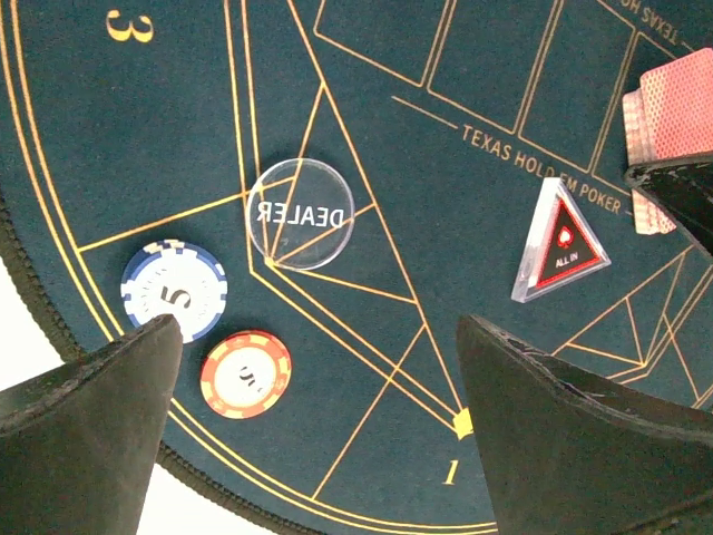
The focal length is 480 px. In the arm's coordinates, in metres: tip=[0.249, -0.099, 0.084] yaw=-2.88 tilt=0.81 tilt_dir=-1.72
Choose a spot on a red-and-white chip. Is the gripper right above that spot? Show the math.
Red-and-white chip: pixel (246, 368)
Where the gripper would land: (252, 283)
Offset right in the image ≈ -0.005 m
Offset up in the image ≈ -0.037 m
Image right, in the arm's axes = (cos(yaw), sin(yaw)) = (cos(-2.88), sin(-2.88)) = (-0.966, -0.259)
Image up, in the arm's axes = (-sin(yaw), cos(yaw)) = (0.259, -0.966)
Move = offset right × image right + offset up × image up = -0.005 × (-0.966, -0.259) + (-0.037) × (0.259, -0.966) = (-0.005, 0.037) m
Target = tip + move = (0.249, -0.099) + (-0.005, 0.037) = (0.244, -0.062) m
Length of the move = √((-0.005)² + 0.037²) = 0.037 m
Lined up (within 0.02 m)? 0.037 ≥ 0.02, so no
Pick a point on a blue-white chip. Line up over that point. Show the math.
Blue-white chip: pixel (174, 284)
Where the gripper would land: (252, 283)
Offset right in the image ≈ -0.035 m
Offset up in the image ≈ 0.004 m
Image right, in the arm's axes = (cos(yaw), sin(yaw)) = (cos(-2.88), sin(-2.88)) = (-0.966, -0.259)
Image up, in the arm's axes = (-sin(yaw), cos(yaw)) = (0.259, -0.966)
Move = offset right × image right + offset up × image up = -0.035 × (-0.966, -0.259) + 0.004 × (0.259, -0.966) = (0.035, 0.005) m
Target = tip + move = (0.249, -0.099) + (0.035, 0.005) = (0.284, -0.094) m
Length of the move = √(0.035² + 0.005²) = 0.035 m
Lined up before moving (within 0.02 m)? 0.035 ≥ 0.02, so no
